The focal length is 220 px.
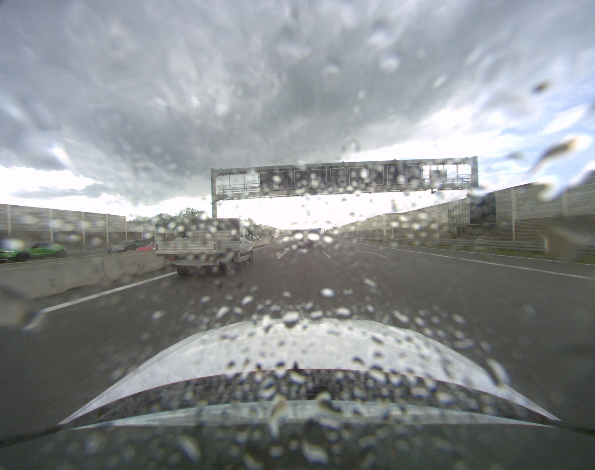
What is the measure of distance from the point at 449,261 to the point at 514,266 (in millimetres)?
2611

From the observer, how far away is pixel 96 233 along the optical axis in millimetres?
36422

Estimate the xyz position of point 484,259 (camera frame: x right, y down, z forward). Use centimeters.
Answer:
(1018, 143, 1241)

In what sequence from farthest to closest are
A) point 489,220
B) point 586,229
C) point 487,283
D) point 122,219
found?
point 122,219 > point 489,220 > point 586,229 > point 487,283

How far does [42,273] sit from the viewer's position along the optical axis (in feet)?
19.1

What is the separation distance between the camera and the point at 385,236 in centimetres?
4464

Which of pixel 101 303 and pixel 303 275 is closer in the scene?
pixel 101 303

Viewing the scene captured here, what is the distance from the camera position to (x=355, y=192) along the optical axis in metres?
23.7

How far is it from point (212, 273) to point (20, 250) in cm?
2013

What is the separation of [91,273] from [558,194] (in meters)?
28.7

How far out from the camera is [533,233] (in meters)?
19.0

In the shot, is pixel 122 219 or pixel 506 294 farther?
pixel 122 219

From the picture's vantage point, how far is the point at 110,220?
3932 centimetres

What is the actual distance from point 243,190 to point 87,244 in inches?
1103

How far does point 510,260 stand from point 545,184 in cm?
1198

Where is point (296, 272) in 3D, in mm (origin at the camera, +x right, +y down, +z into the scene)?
(-190, 1545, 8995)

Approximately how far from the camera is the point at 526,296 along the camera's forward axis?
17.0ft

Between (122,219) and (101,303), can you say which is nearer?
(101,303)

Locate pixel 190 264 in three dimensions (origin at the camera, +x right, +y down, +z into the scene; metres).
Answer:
(-2.99, 0.83, 6.00)

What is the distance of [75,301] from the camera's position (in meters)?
5.34

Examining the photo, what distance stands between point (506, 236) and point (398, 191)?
10.8m

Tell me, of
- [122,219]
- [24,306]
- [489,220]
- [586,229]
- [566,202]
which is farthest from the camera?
[122,219]

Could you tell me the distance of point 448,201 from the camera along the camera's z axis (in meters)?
30.1
